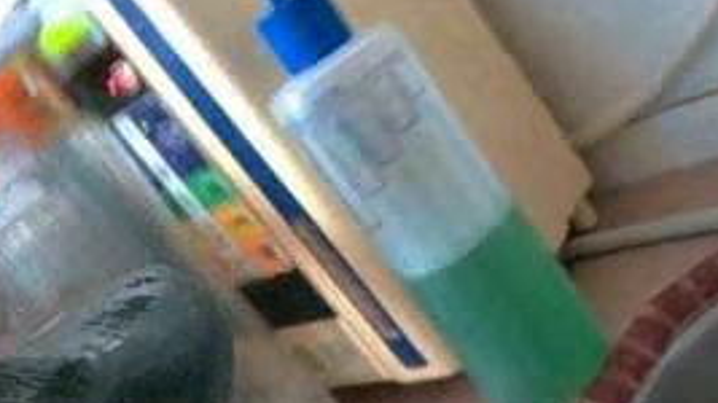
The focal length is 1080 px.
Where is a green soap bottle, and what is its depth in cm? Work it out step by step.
Pixel: (436, 240)
Edge pixels: (367, 230), (475, 150)
Apparent size = √((475 - 367)² + (230 - 150)²) = 134 px
True size ≈ 5.3 cm
Depth = focal length × true size / apparent size = 1080 × 5.3 / 134 = 42.7 cm
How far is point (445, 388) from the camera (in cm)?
53.1
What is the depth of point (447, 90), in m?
0.505
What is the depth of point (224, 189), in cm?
48.3
